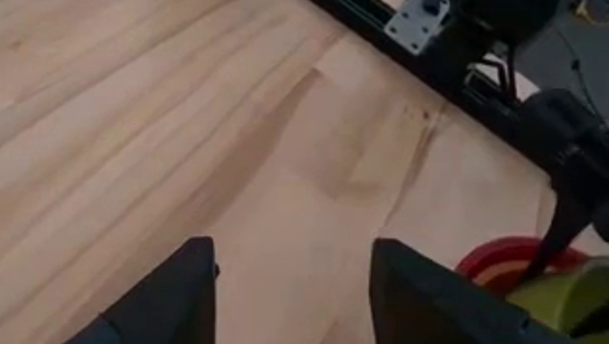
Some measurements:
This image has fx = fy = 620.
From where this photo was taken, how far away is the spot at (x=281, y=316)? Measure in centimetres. I'd estimate 43.4 cm.
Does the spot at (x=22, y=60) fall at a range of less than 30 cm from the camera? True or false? false
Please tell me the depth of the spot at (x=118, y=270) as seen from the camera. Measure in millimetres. 391 mm from the camera.
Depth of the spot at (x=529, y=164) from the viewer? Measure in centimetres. 74.9 cm.
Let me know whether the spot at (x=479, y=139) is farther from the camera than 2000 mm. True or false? false
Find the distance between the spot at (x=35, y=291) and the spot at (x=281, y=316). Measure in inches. That's roughly 6.5 in.
